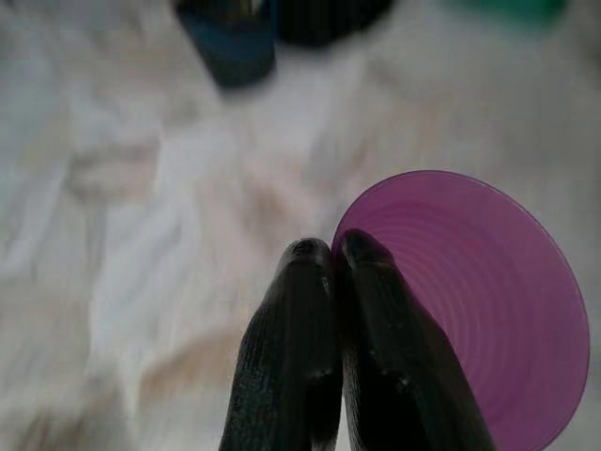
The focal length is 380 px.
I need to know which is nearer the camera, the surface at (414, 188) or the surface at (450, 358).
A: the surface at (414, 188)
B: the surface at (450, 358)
B
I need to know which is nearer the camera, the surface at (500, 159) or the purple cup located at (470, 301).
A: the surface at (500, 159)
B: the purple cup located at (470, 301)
B
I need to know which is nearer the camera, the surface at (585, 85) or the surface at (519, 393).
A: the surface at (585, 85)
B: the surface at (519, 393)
B
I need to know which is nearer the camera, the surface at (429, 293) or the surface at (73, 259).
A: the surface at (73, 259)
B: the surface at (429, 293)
B
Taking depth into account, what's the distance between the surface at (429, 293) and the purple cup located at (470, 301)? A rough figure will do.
13mm
